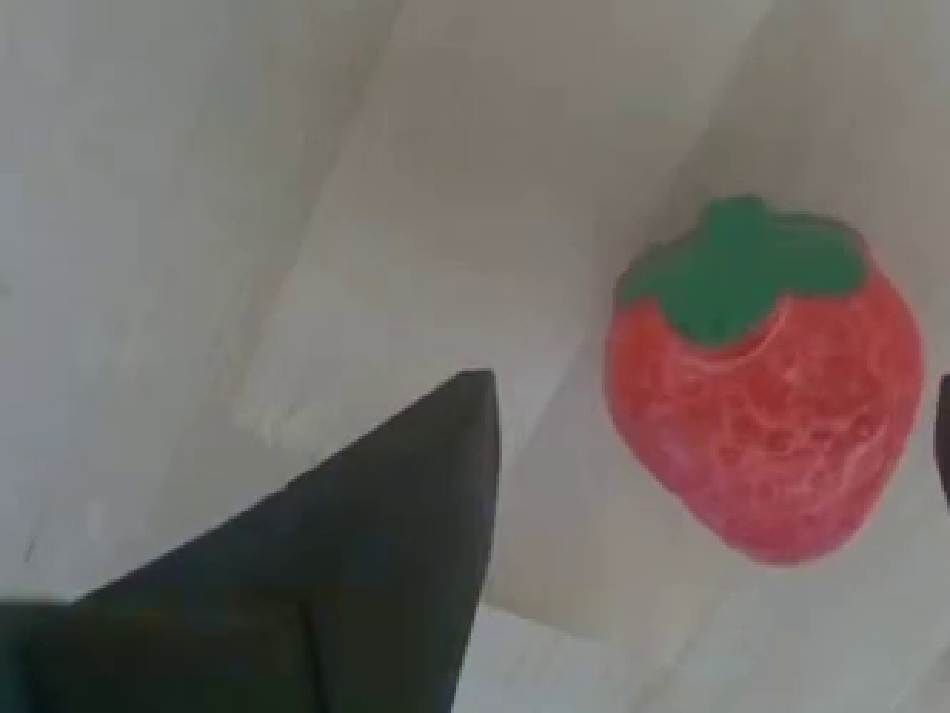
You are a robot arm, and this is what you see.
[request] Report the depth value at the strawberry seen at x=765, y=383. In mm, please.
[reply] about 110 millimetres
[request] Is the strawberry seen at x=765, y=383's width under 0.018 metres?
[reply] no
